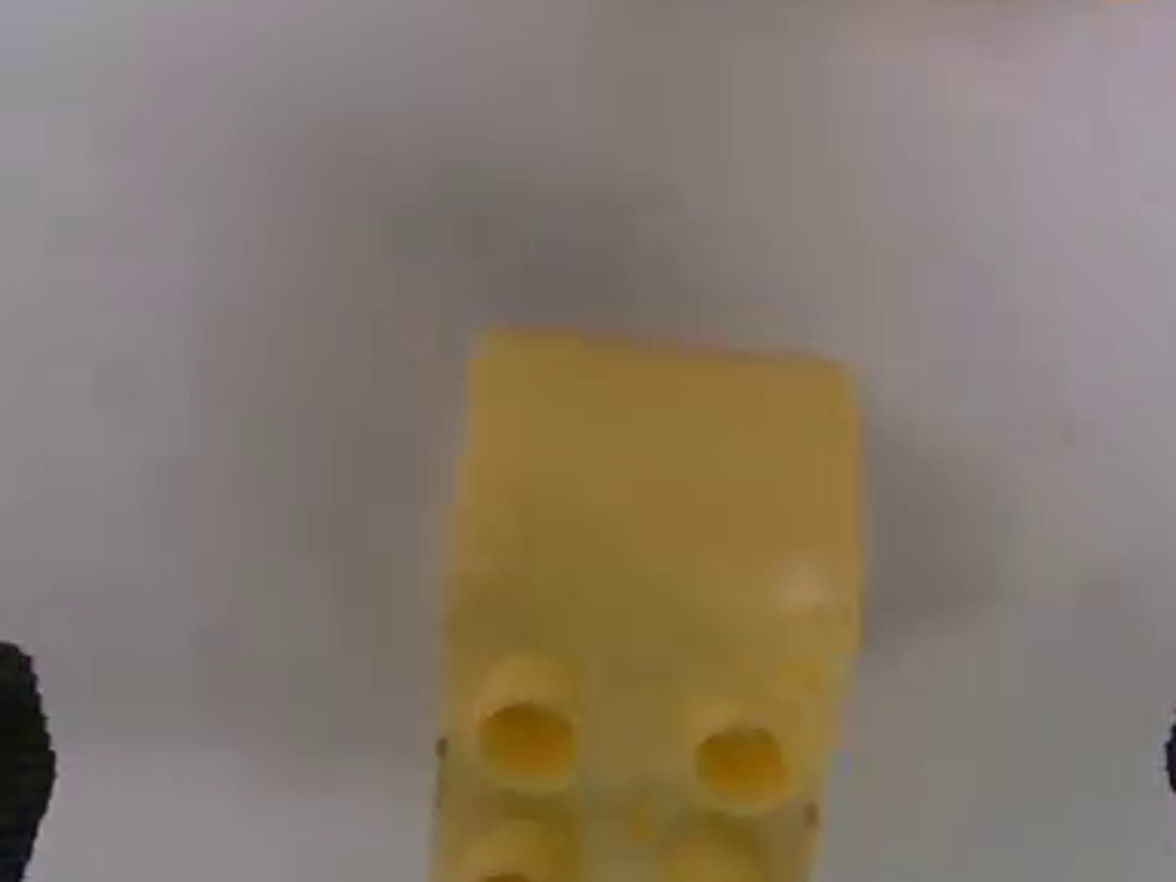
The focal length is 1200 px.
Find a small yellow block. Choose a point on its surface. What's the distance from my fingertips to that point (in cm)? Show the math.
Where the fingertips would meet: at (614, 705), depth ≈ 9.5 cm
Small yellow block: at (650, 632), depth ≈ 8.5 cm
Forward = object depth − fingertip depth = 8.5 − 9.5 = -1.0 cm
Right of the fingertips ≈ 0.3 cm
Down from the fingertips ≈ -0.9 cm
Distance = √(forward² + right² + down²) = √((-1.0)² + 0.3² + (-0.9)²) = 1.4 cm
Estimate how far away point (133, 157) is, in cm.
10.3
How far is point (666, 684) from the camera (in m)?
0.09
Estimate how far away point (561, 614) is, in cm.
8.5
